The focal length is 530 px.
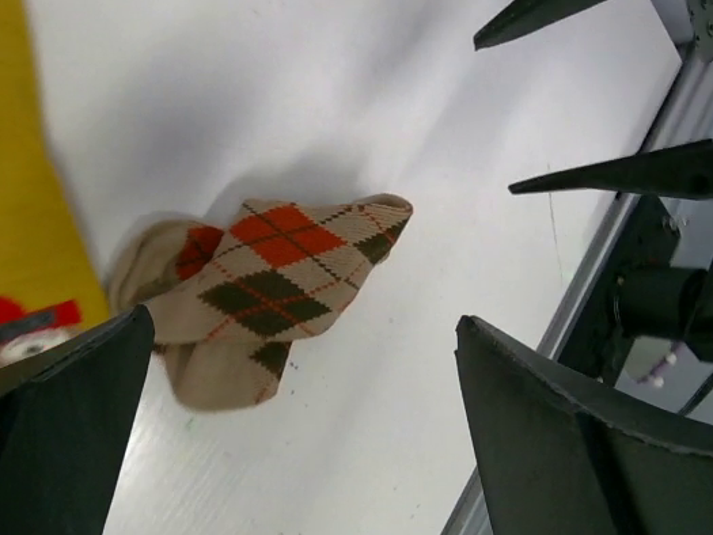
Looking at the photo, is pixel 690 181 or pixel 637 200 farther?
pixel 637 200

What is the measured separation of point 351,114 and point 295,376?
0.164 metres

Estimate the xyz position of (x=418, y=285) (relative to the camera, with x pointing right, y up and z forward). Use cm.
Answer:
(4.2, -1.2, 36.7)

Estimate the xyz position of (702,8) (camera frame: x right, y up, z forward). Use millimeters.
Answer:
(126, 94, 198)

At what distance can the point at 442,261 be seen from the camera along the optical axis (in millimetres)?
377

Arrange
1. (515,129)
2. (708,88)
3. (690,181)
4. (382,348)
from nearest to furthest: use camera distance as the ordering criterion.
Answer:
(690,181) → (382,348) → (515,129) → (708,88)

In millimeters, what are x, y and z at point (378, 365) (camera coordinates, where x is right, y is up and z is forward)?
(14, -65, 352)

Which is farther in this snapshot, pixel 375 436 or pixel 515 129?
pixel 515 129

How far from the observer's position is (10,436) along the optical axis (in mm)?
80

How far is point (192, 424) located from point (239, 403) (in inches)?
2.21

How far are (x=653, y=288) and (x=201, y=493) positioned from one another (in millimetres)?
376

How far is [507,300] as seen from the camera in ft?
1.367

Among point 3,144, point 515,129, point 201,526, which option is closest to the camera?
point 3,144

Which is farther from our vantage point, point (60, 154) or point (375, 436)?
point (375, 436)

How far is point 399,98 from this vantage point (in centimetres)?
34.9

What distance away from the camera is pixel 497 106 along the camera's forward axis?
1.306 feet

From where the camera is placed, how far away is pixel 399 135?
35.1 cm

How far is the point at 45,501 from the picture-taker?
0.300 feet

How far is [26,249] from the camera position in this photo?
0.225m

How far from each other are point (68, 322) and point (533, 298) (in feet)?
1.107

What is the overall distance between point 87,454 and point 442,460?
12.67 inches

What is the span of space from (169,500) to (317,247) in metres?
0.160

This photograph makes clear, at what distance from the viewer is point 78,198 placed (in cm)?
24.7
